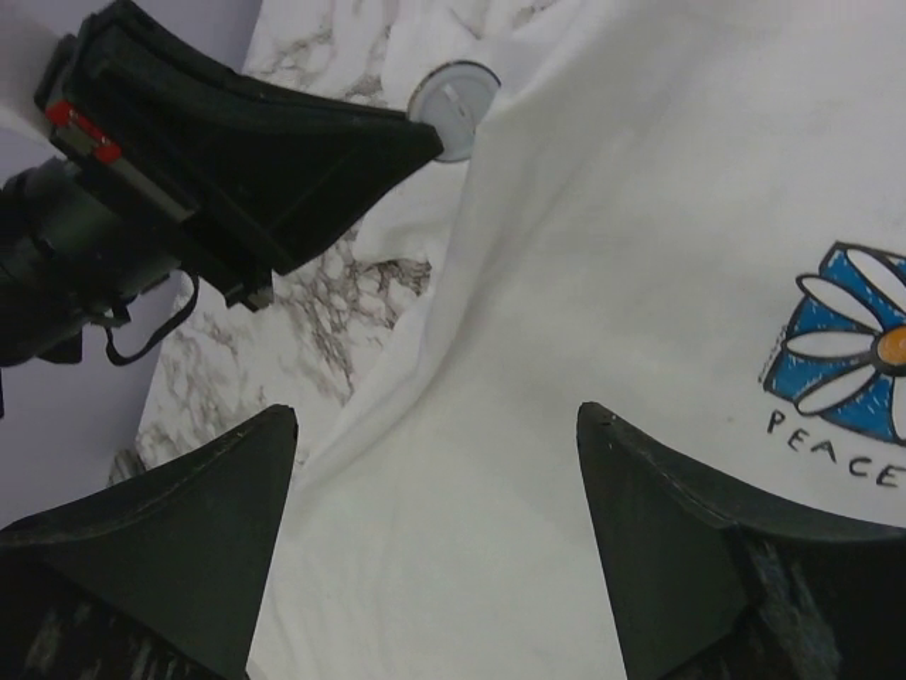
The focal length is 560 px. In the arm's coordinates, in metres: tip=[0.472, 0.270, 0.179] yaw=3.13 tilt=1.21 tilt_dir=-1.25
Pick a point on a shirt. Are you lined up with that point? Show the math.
Shirt: pixel (609, 284)
Where the gripper would land if lowered straight down: (660, 433)
Error right in the picture ≈ -0.019 m
Error up in the picture ≈ 0.078 m
Picture right, in the arm's axes = (cos(yaw), sin(yaw)) = (cos(3.13), sin(3.13)) = (-1.000, 0.012)
Picture up, in the arm's axes = (-sin(yaw), cos(yaw)) = (-0.012, -1.000)
Move = error right * picture right + error up * picture up = -0.019 * (-1.000, 0.012) + 0.078 * (-0.012, -1.000) = (0.018, -0.078) m
Goal = tip + move = (0.472, 0.270) + (0.018, -0.078) = (0.490, 0.192) m
Length of the move = sqrt(0.018^2 + (-0.078)^2) = 0.080 m
Lined up (within 0.02 m)? 0.080 >= 0.02, so no
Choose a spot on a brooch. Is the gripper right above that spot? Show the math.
Brooch: pixel (453, 97)
Where the gripper would land if lowered straight down: (660, 433)
Error right in the picture ≈ -0.025 m
Error up in the picture ≈ 0.130 m
Picture right, in the arm's axes = (cos(yaw), sin(yaw)) = (cos(3.13), sin(3.13)) = (-1.000, 0.012)
Picture up, in the arm's axes = (-sin(yaw), cos(yaw)) = (-0.012, -1.000)
Move = error right * picture right + error up * picture up = -0.025 * (-1.000, 0.012) + 0.130 * (-0.012, -1.000) = (0.023, -0.130) m
Goal = tip + move = (0.472, 0.270) + (0.023, -0.130) = (0.495, 0.140) m
Length of the move = sqrt(0.023^2 + (-0.130)^2) = 0.132 m
Lined up (within 0.02 m)? 0.132 >= 0.02, so no
